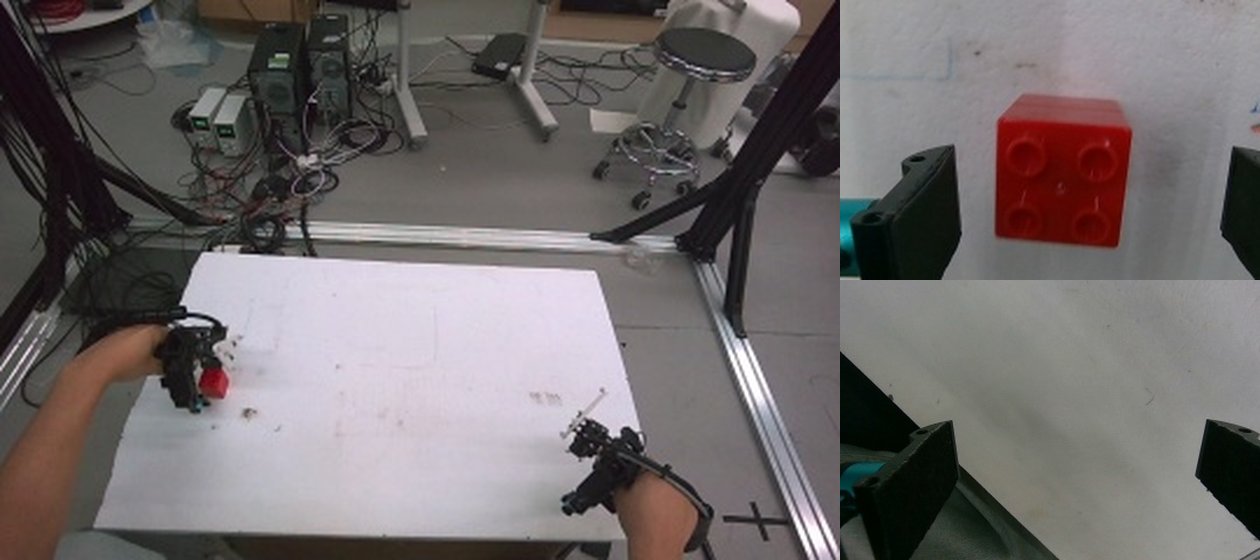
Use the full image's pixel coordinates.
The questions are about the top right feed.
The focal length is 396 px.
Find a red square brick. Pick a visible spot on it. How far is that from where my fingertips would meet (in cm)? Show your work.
Where the fingertips would meet: at (1086, 178), depth ≈ 11.4 cm
Red square brick: at (1062, 173), depth ≈ 9.2 cm
Forward = object depth - fingertip depth = 9.2 - 11.4 = -2.2 cm
Right of the fingertips ≈ -0.7 cm
Down from the fingertips ≈ -0.3 cm
Straight-line distance = √(forward² + right² + down²) = √((-2.2)² + (-0.7)² + (-0.3)²) = 2.3 cm
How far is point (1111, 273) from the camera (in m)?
0.14
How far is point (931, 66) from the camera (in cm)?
12.7
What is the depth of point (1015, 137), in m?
0.09
